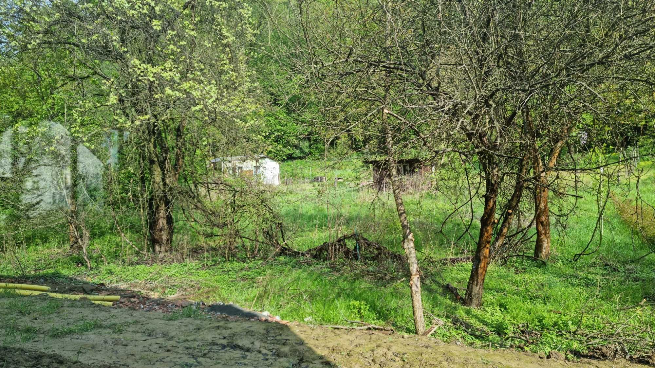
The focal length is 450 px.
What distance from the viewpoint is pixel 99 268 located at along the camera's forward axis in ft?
35.9

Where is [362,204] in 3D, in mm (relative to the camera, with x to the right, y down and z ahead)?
(1072, 650, 14086)

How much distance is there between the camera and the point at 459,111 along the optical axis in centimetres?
545

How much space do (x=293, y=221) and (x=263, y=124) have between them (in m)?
2.93

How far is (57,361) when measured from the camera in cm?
443

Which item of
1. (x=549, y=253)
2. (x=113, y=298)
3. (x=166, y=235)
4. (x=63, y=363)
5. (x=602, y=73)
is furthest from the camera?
(x=166, y=235)

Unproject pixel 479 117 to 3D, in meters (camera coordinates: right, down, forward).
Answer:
(1.76, -0.76, 5.25)

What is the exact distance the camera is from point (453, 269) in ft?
30.6

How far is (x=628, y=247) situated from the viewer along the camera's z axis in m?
9.98

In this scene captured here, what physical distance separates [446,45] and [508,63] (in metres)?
0.82

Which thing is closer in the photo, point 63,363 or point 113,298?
point 63,363

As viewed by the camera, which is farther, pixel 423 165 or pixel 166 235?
pixel 166 235

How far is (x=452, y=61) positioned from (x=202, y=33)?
742 centimetres

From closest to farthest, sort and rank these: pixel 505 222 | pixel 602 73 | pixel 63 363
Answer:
pixel 63 363, pixel 602 73, pixel 505 222

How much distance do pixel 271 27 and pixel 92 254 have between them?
333 inches

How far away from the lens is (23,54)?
1115 centimetres

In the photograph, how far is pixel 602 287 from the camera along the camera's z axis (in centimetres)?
773

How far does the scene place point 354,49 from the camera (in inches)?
227

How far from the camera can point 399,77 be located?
6652 mm

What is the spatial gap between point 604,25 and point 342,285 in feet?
18.5

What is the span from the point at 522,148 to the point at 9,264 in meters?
11.7

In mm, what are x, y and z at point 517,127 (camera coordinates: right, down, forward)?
(2563, -765, 6133)
